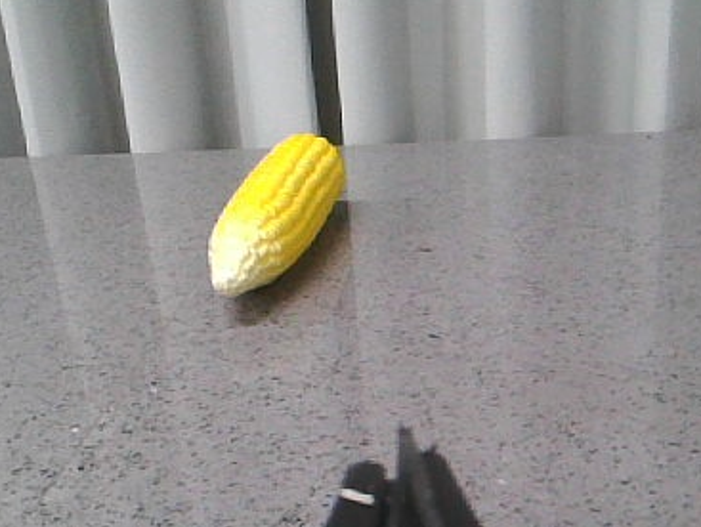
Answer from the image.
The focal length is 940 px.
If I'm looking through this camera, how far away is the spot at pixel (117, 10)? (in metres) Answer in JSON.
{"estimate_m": 0.737}
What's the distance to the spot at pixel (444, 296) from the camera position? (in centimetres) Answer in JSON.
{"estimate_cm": 43.8}
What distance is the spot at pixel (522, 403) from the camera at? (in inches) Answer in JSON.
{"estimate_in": 13.3}
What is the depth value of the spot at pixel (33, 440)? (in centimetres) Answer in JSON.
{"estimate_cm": 34.3}
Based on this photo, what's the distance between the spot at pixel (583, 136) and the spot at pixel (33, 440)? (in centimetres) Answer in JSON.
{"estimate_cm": 49.9}
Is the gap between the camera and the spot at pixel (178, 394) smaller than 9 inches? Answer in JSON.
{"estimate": false}
